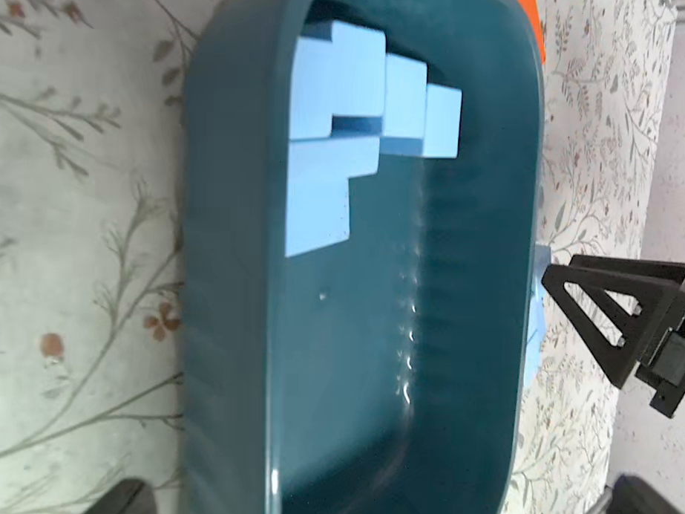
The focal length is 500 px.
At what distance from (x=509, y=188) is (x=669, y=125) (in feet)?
2.41

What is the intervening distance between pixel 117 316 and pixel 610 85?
0.48 meters

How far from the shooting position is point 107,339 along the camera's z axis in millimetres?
164

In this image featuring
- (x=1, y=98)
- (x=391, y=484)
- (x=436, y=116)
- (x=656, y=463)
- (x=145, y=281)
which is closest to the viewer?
(x=1, y=98)

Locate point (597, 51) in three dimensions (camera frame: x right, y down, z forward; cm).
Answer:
(23.4, -17.7, 42.4)

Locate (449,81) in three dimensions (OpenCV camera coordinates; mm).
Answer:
(49, -76, 221)

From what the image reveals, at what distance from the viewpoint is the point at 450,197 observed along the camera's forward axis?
0.796 feet

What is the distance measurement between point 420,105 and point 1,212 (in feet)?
0.46

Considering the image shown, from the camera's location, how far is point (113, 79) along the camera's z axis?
0.15 meters

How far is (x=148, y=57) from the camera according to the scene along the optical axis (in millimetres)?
156

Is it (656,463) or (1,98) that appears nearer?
(1,98)

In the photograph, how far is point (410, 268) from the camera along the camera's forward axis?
0.827ft

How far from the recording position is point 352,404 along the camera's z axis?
0.24 meters

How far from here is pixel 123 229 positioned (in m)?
0.16

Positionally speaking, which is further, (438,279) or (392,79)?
(438,279)

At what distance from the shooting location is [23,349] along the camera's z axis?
0.15 metres

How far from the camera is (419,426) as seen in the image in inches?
10.42

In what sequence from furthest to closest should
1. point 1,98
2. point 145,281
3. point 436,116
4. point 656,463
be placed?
point 656,463, point 436,116, point 145,281, point 1,98

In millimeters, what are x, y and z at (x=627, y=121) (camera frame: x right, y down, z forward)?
(317, -142, 517)

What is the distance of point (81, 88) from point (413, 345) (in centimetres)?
18.2

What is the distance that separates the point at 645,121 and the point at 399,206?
50.1 cm

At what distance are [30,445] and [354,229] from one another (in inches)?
5.05

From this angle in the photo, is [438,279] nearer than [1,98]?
No
